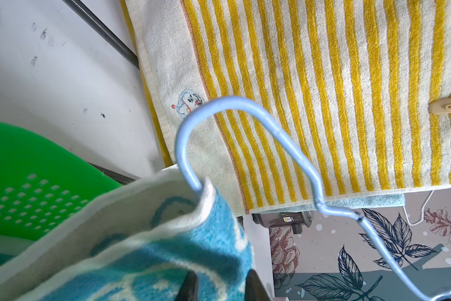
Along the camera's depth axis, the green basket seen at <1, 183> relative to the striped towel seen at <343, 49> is closer.
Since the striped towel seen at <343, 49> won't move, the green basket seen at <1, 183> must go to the right in the image to meet it.
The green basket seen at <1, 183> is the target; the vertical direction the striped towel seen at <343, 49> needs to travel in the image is down.
